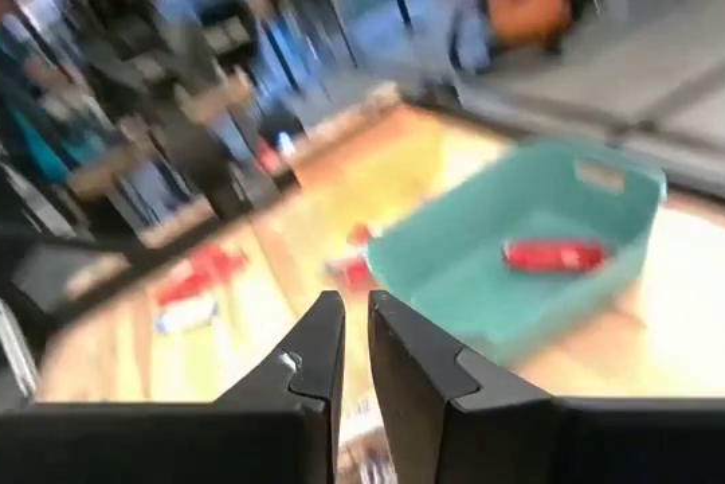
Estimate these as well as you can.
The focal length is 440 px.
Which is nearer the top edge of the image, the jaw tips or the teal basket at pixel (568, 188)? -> The teal basket at pixel (568, 188)
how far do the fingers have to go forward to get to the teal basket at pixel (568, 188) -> 24.3cm
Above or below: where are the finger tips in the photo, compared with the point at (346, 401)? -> Above
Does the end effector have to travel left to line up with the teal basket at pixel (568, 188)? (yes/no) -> No
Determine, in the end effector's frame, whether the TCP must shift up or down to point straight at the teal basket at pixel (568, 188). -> Down
